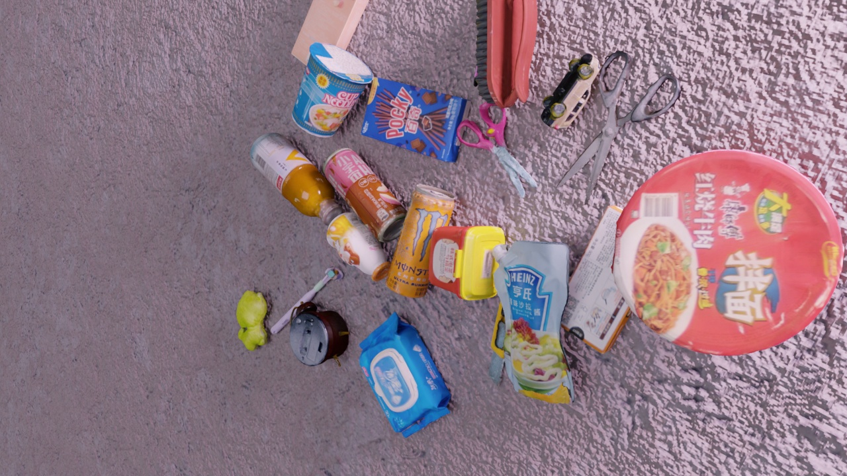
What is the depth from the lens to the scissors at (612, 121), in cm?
68.4
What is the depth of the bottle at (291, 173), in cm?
93.8
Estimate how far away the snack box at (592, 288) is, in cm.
68.5
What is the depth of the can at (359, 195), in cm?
86.7
